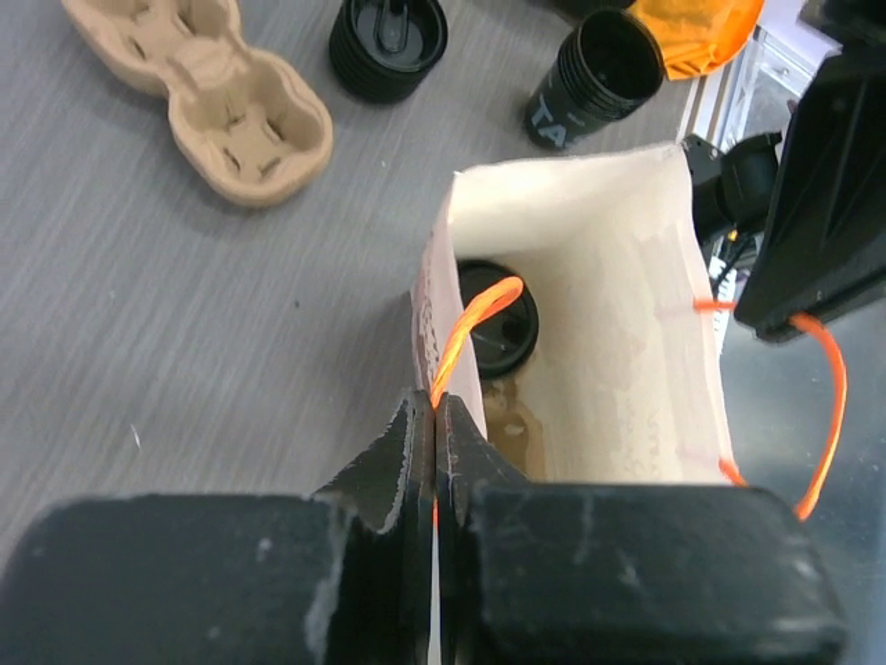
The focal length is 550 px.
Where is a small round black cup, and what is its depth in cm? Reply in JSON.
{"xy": [607, 69], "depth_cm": 50.7}
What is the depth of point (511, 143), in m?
0.554
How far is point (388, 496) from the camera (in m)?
0.077
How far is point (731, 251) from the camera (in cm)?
62.3
